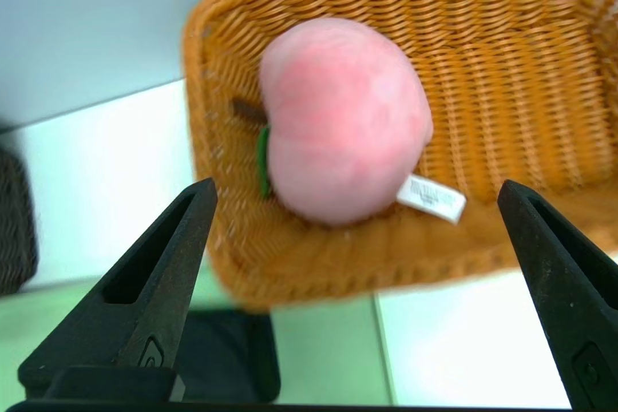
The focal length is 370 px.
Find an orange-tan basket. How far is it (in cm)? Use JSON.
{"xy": [526, 103], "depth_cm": 25.7}
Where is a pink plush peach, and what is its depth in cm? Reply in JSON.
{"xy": [344, 119], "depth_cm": 19.5}
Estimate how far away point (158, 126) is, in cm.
33.7
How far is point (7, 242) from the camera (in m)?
0.32
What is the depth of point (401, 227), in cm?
24.5
